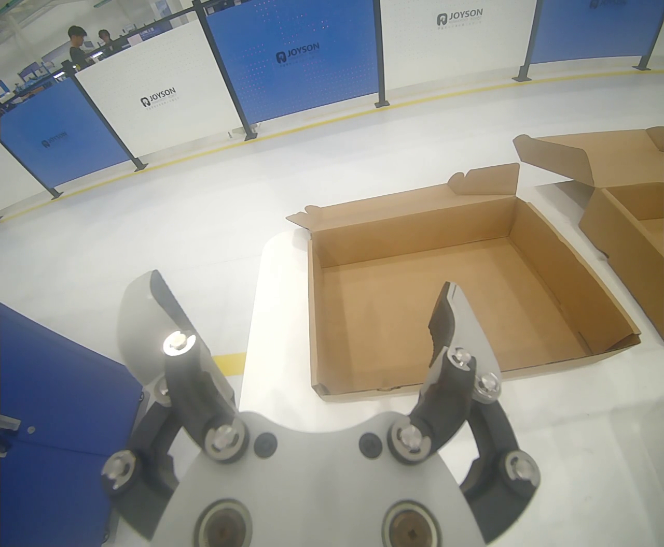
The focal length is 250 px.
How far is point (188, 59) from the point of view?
2219 millimetres

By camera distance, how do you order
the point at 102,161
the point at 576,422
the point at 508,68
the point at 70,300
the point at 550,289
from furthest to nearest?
the point at 102,161, the point at 508,68, the point at 70,300, the point at 550,289, the point at 576,422

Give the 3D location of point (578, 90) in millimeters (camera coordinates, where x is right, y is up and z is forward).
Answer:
(2543, 1810, 2152)

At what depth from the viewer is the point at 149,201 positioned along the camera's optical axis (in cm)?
238.3

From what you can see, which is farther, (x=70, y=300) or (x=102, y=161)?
(x=102, y=161)

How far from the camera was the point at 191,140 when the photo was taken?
2872 mm

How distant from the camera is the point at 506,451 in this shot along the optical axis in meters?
0.06

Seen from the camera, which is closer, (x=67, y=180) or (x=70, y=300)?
(x=70, y=300)

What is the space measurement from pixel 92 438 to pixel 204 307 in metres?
0.72

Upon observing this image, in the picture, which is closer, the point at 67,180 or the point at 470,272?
the point at 470,272

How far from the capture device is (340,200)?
174.5cm

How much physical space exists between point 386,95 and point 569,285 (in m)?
3.08

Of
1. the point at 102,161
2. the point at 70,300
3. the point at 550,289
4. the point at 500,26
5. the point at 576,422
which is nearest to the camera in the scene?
the point at 576,422

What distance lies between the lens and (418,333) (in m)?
0.32

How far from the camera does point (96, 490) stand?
0.81 metres

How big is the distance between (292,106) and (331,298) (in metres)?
2.96

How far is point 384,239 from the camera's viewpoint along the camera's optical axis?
1.278ft

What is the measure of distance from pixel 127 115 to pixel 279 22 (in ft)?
6.22

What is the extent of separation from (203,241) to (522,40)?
3462mm

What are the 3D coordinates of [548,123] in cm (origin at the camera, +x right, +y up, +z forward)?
(183.2, 121.7, 185.0)

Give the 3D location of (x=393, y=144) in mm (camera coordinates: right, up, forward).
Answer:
(613, 1111, 2102)

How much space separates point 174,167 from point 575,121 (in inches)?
152.86

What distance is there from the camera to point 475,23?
2.04m
